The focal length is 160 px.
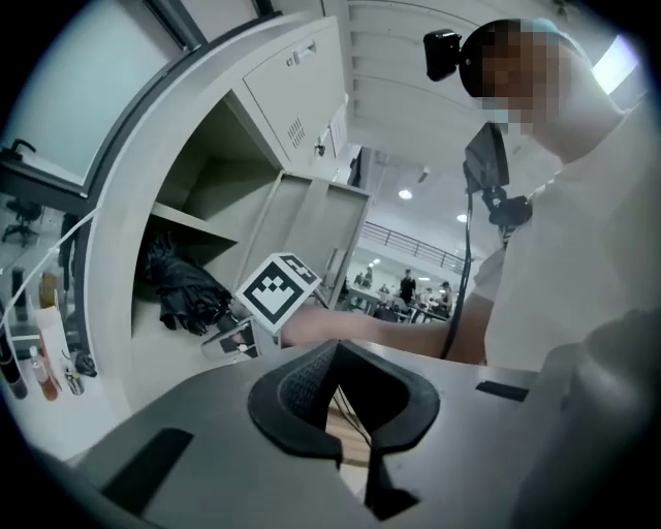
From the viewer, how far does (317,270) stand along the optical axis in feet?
1.172

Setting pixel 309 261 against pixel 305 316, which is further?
pixel 309 261

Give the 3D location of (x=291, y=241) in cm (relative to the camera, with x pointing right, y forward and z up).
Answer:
(-9.8, 36.0, 5.3)

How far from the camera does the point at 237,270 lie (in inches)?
14.97

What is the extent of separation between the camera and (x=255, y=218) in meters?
0.389

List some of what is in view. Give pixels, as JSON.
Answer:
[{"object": "umbrella", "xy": [186, 288]}]

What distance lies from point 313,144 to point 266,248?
0.382m

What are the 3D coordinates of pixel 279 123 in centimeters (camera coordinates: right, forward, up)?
(-12.4, 27.8, 32.4)

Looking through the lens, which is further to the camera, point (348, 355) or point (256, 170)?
point (256, 170)

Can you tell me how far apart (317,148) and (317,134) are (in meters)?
0.047

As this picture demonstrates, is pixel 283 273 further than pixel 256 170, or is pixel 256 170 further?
pixel 256 170

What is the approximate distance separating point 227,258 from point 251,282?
0.302 meters

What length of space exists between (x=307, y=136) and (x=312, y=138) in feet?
0.110

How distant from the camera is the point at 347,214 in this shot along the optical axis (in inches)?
14.16

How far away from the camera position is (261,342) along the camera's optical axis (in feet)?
0.541

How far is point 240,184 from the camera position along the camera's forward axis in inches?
16.22

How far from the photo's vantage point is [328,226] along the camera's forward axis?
1.191ft

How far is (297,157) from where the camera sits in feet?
1.326
